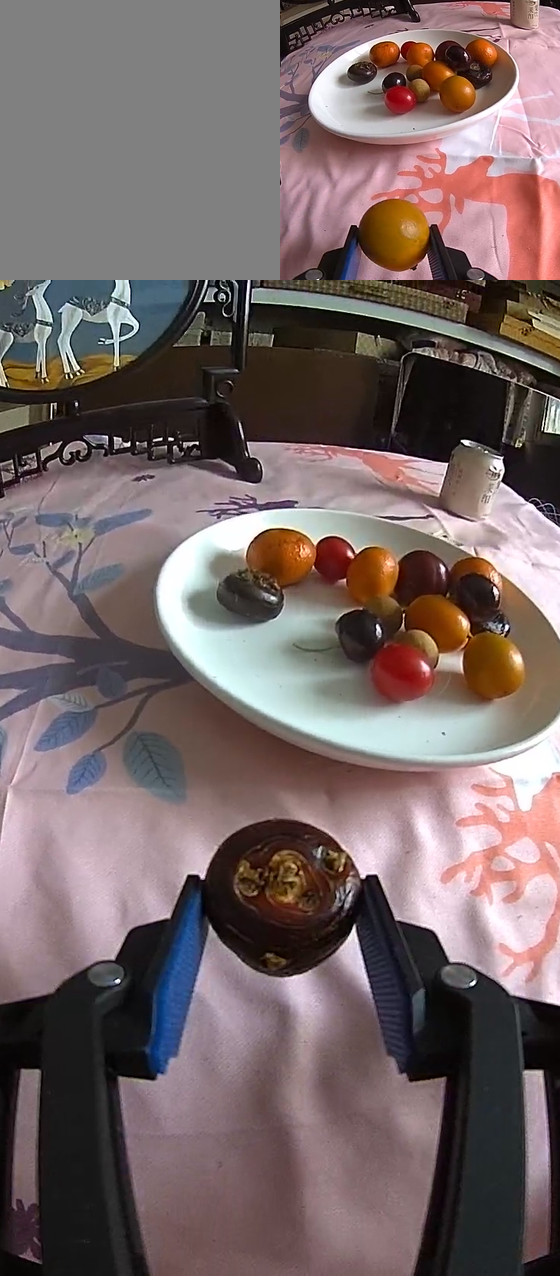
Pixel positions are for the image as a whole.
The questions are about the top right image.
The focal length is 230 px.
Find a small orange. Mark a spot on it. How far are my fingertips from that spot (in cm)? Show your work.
Where the fingertips would meet: at (397, 237), depth ≈ 12.9 cm
Small orange: at (394, 234), depth ≈ 10.2 cm
Ahead = object depth - fingertip depth = 10.2 - 12.9 = -2.7 cm
Right of the fingertips ≈ -0.2 cm
Down from the fingertips ≈ -0.9 cm
Straight-line distance = √(ahead² + right² + down²) = √((-2.7)² + (-0.2)² + (-0.9)²) = 2.9 cm
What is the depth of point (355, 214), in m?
0.190
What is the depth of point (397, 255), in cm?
10.1
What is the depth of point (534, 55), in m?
0.272
